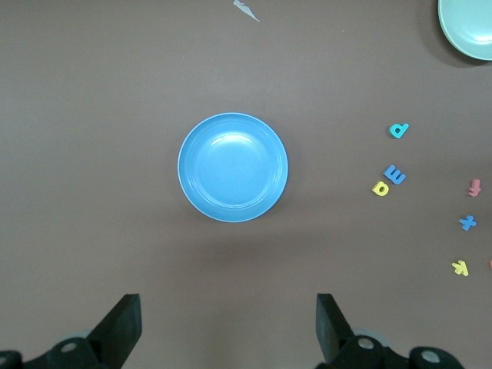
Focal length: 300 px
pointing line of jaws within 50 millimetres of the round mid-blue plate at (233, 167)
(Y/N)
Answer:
N
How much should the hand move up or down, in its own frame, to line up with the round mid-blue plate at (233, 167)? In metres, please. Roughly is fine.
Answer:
Up by 0.07 metres.
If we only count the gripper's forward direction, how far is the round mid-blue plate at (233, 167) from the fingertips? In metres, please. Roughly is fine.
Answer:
Approximately 0.40 metres.
